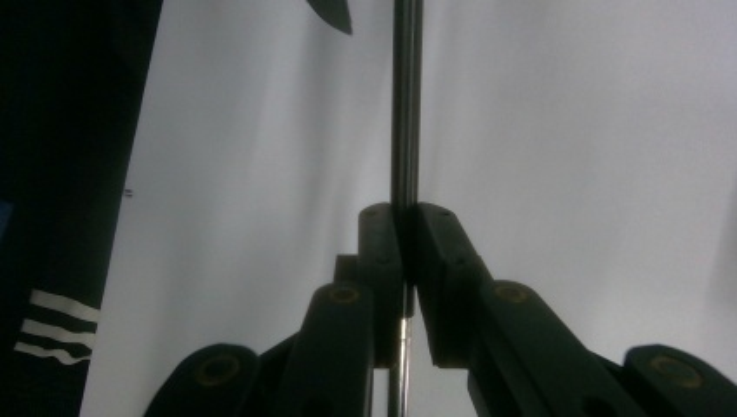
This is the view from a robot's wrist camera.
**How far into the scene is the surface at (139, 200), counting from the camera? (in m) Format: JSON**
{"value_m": 0.138}

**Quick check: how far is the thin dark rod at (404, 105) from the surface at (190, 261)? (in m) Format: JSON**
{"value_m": 0.106}

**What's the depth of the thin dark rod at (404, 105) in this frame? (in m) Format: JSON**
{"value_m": 0.086}

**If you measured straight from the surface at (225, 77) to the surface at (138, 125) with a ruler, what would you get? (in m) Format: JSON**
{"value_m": 0.036}

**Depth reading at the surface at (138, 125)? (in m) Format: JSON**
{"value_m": 0.135}

